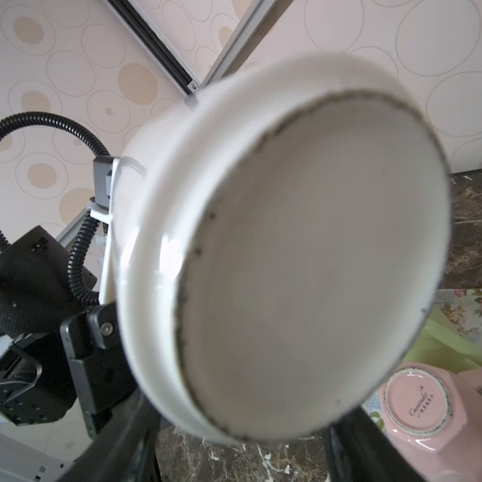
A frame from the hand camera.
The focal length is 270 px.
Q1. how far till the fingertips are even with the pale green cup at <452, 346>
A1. 120 mm

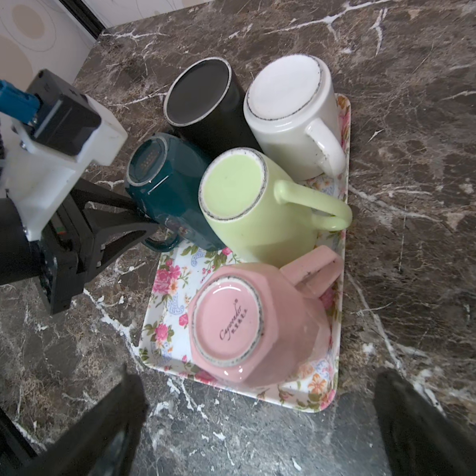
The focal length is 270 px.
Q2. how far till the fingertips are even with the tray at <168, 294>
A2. 191 mm

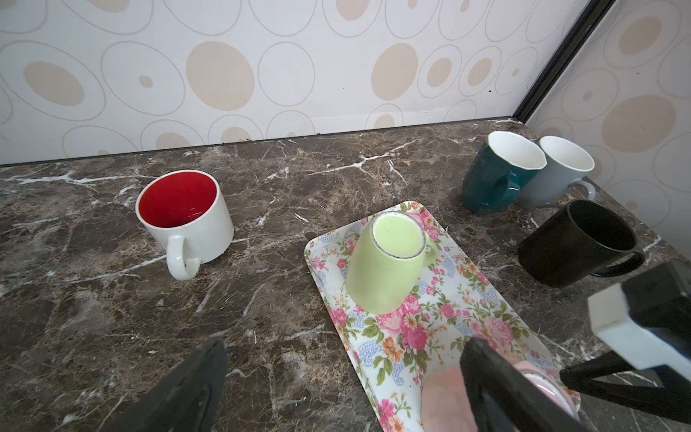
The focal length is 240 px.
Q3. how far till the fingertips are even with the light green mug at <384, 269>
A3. 127 mm

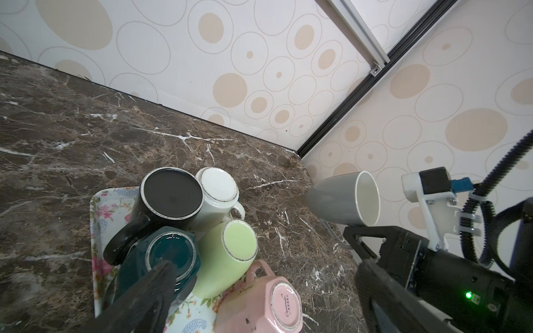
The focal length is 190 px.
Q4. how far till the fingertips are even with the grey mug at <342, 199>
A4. 172 mm

